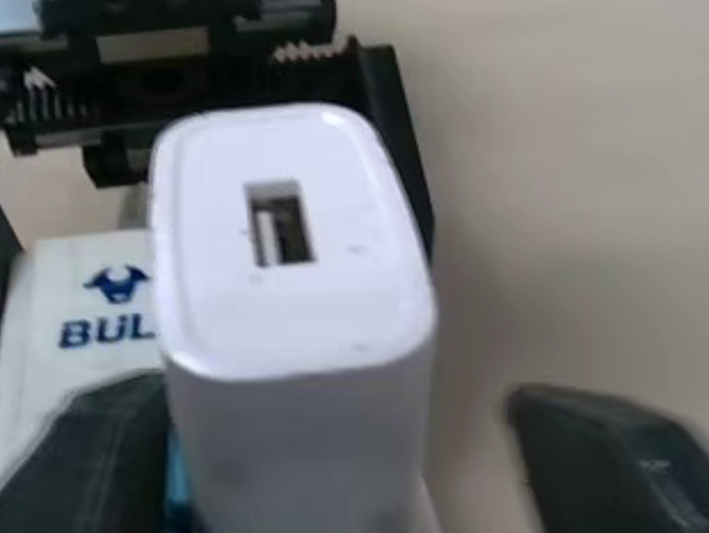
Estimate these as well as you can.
> Which of point column 268, row 156 and point column 129, row 104 is the camera farther from? Answer in a sentence.
When point column 268, row 156 and point column 129, row 104 are compared by camera distance, the farther is point column 129, row 104.
> Which of point column 353, row 431 and point column 298, row 60 is the camera farther from? Answer in a sentence.
When point column 353, row 431 and point column 298, row 60 are compared by camera distance, the farther is point column 298, row 60.
> Tell me the distance between the white charger at pixel column 291, row 364 and point column 257, row 181. Report lengths in cm. Answer in a sentence.
The straight-line distance between the white charger at pixel column 291, row 364 and point column 257, row 181 is 2.4 centimeters.
